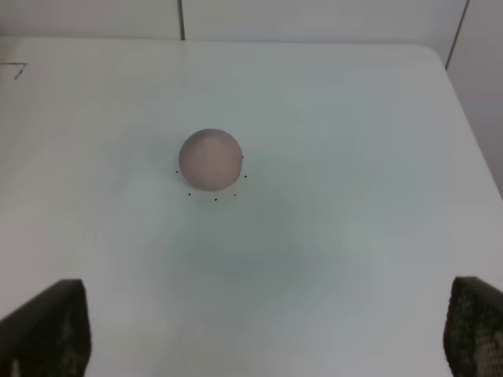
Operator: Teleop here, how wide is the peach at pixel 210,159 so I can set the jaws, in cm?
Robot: It measures about 6.5 cm.
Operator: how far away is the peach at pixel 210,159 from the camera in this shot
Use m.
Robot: 0.471 m or so.
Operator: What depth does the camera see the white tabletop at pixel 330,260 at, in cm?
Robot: Around 46.6 cm.
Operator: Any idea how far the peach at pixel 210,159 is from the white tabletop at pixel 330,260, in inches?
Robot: 6.0 in
